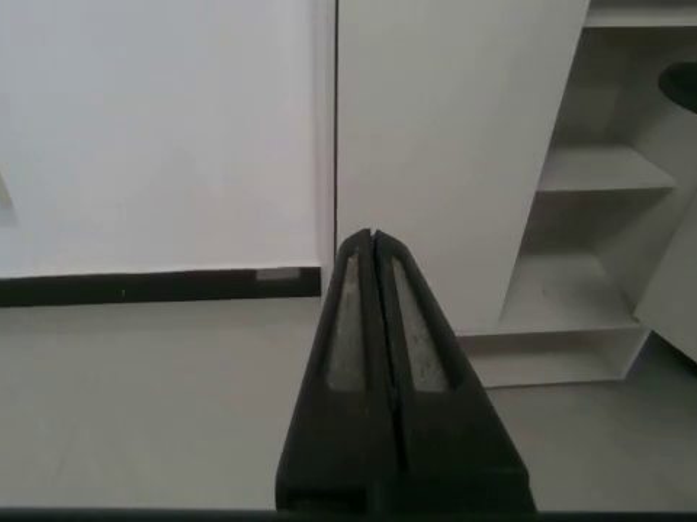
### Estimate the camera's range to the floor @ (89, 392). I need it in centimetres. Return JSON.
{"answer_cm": 66}

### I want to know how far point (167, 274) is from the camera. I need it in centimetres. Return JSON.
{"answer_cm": 76}

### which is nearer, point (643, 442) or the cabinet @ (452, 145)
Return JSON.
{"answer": "cabinet @ (452, 145)"}

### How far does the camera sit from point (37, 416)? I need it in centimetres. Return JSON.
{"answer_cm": 63}

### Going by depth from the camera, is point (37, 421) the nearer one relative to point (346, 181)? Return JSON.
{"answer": false}

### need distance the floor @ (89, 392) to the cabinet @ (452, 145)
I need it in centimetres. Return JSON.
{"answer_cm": 60}

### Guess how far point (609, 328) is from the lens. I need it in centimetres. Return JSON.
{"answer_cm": 66}

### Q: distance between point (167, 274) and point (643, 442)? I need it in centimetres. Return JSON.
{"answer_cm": 76}

